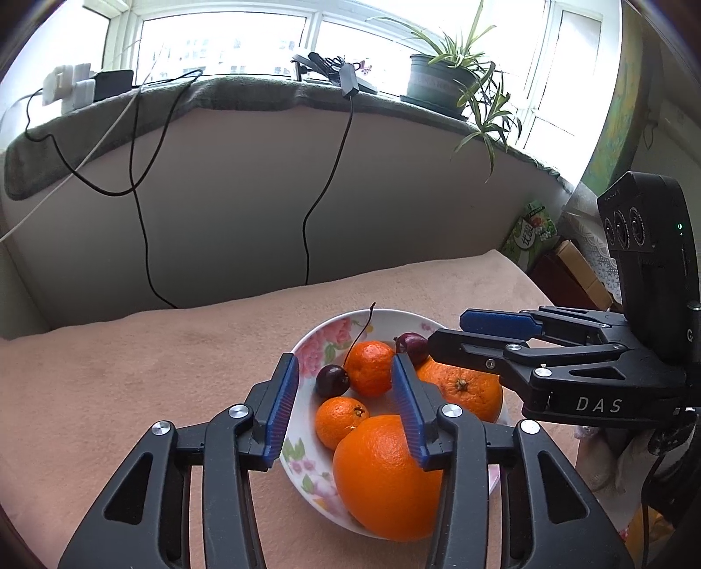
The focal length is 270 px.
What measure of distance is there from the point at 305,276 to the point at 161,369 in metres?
0.306

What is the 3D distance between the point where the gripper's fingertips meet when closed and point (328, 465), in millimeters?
75

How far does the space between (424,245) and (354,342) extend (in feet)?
1.345

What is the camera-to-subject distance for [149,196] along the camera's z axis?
241mm

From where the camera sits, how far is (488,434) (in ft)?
0.207

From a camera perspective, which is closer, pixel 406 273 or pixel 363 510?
pixel 363 510

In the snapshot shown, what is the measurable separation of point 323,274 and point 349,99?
0.949 ft

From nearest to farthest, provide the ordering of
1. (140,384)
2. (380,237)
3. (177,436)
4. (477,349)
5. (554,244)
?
(177,436), (477,349), (140,384), (380,237), (554,244)

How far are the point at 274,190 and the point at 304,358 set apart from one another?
0.232 metres

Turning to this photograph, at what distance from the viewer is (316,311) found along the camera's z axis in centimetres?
25.5

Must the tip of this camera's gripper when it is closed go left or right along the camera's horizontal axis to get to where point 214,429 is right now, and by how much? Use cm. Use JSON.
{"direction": "left", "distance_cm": 3.9}

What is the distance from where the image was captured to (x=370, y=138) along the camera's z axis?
0.334 m

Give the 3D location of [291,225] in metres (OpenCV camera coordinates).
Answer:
(-0.076, -0.093, 0.369)

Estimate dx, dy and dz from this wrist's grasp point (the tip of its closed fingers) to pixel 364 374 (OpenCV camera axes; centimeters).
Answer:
(1.3, 2.2, 4.7)

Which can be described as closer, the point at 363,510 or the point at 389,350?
the point at 363,510

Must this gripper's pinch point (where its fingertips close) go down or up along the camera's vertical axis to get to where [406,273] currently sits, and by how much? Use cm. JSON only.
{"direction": "up", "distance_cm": 5.6}

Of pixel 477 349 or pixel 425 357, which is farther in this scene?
pixel 425 357

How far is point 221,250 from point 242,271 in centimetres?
5.2

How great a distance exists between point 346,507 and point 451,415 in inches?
3.35

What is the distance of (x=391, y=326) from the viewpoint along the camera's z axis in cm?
22.5

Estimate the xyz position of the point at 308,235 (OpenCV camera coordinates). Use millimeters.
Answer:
(-56, -84, 396)

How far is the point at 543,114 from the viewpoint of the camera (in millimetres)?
1237

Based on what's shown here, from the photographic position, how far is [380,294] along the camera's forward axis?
289 millimetres

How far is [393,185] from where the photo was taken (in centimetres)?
40.8

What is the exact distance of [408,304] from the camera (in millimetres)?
287

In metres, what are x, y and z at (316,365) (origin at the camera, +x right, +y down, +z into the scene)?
(-0.021, 0.053, 0.188)

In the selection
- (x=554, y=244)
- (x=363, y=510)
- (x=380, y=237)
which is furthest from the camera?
(x=554, y=244)
